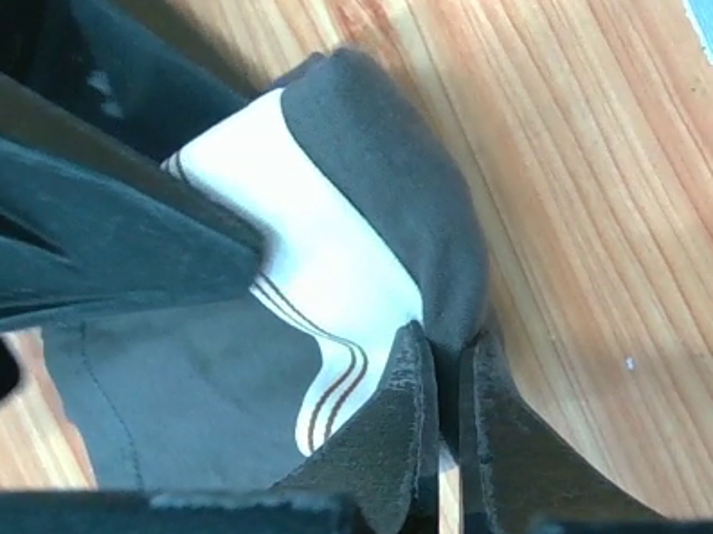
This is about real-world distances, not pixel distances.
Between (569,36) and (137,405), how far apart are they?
120 millimetres

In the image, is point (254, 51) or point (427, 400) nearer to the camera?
point (427, 400)

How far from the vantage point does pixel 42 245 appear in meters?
0.150

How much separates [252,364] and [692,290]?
0.091 meters

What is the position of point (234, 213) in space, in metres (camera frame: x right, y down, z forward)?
(-0.022, -0.010, 0.150)

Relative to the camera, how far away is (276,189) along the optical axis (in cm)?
14.6

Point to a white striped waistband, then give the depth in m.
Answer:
(303, 275), 0.150 m

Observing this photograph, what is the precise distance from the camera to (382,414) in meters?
0.100

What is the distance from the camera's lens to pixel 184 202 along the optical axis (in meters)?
0.139

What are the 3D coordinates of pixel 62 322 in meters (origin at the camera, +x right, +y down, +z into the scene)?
(-0.055, 0.011, 0.156)

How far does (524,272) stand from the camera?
159 mm

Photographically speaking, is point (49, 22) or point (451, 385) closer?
point (451, 385)

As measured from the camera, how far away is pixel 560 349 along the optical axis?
158 mm

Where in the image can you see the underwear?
[395,168]

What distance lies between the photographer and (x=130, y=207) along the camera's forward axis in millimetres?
139

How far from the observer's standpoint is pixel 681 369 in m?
0.142

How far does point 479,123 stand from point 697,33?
0.153 feet

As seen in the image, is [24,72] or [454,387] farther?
[24,72]

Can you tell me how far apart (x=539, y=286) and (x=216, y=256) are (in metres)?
0.065
